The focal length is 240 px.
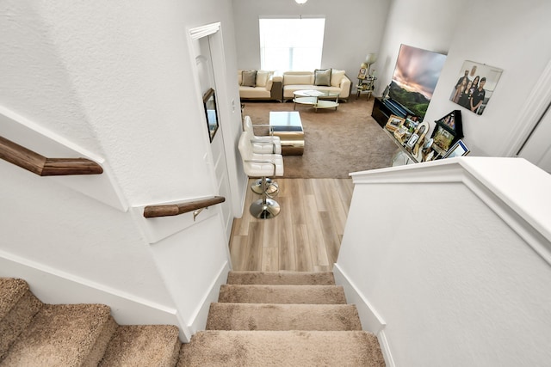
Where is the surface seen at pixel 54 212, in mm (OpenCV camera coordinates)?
(-692, 92, 761)

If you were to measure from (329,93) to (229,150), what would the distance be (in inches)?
179

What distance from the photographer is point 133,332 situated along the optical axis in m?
1.11

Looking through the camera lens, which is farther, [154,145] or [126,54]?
[154,145]

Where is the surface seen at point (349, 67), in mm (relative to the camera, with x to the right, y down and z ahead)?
(2175, -3435, 7176)

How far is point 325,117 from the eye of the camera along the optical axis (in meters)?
6.02

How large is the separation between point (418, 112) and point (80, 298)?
5403 mm

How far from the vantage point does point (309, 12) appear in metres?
6.48

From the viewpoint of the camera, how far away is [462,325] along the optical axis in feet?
2.30

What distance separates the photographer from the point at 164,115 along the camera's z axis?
1011 mm

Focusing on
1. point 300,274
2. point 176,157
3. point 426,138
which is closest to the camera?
point 176,157

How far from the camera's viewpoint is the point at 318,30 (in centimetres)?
682

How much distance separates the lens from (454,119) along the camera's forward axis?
3.12m

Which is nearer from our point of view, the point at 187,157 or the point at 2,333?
the point at 2,333

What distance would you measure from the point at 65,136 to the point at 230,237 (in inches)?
93.8

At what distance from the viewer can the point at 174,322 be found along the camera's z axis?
1.13m

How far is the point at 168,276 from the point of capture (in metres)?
1.02

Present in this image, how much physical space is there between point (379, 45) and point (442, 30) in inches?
116

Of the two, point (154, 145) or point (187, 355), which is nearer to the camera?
point (154, 145)

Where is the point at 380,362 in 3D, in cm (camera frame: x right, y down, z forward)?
(52, 89, 120)

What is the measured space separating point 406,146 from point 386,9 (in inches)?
197

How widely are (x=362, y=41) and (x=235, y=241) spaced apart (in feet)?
22.2

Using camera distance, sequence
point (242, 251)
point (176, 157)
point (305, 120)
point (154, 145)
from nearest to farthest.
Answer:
point (154, 145), point (176, 157), point (242, 251), point (305, 120)
